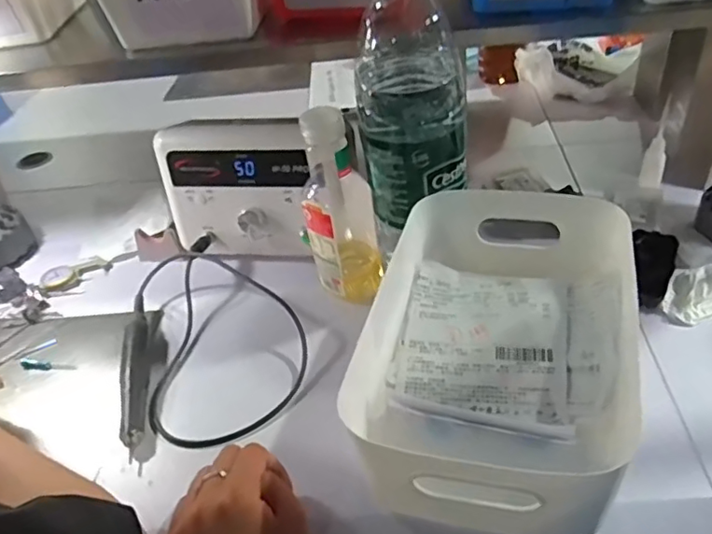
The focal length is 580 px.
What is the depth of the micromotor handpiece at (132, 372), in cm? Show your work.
Edges: (134, 310), (132, 453)
Physical span ≈ 14.3 cm
Span in the image = sqrt((134 - 132)^2 + (453 - 310)^2) = 143 px
Distance from the camera = focal length * physical span / span in the image = 580 * 14.3 / 143 = 58.0 cm
